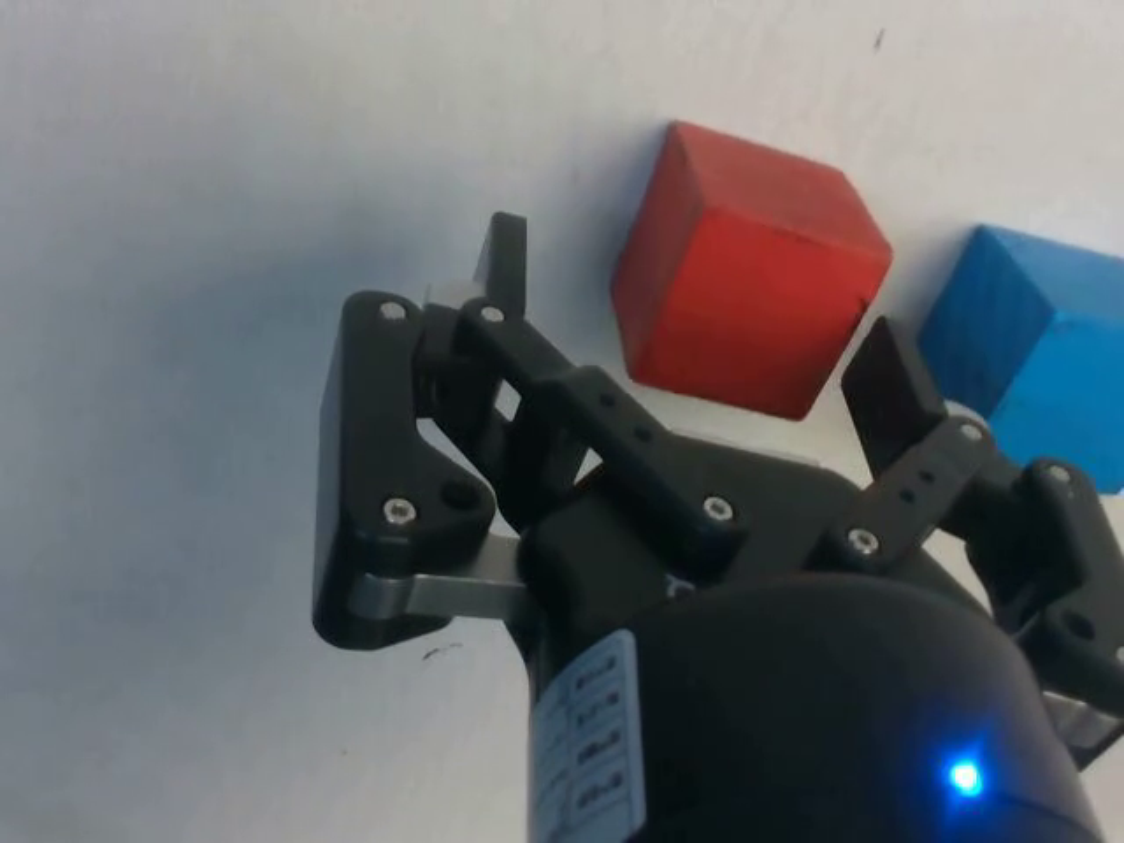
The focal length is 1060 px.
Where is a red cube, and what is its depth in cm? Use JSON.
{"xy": [756, 259], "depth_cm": 24.1}
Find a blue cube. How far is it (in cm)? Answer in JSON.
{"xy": [1024, 329], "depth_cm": 26.8}
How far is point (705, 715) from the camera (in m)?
0.107
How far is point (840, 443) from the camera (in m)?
0.341
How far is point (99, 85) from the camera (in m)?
0.260
